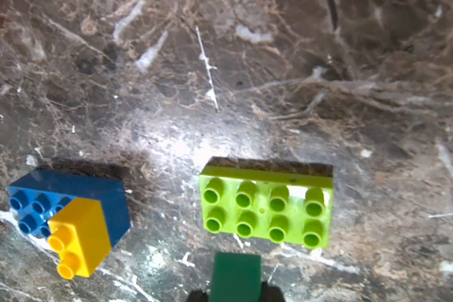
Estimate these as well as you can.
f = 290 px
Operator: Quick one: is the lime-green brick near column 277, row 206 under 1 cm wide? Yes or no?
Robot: No
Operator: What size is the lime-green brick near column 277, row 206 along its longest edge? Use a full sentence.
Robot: At full length, the lime-green brick near column 277, row 206 measures close to 6.1 cm.
